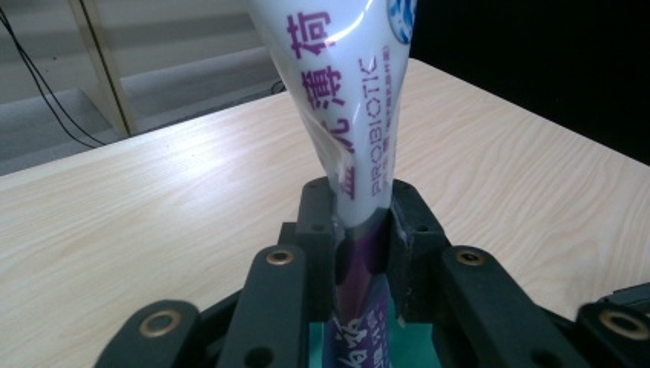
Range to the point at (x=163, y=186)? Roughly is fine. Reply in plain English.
Maybe 289 millimeters.

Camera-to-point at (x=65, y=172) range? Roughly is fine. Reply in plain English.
It's about 289 millimeters away.

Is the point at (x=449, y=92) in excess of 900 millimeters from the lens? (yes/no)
No.

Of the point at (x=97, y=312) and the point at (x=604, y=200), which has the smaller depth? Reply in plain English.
The point at (x=97, y=312) is closest.

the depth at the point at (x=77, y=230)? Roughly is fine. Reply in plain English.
Approximately 246 millimeters.

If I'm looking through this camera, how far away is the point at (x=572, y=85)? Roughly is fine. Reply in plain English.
Depth: 615 millimeters.

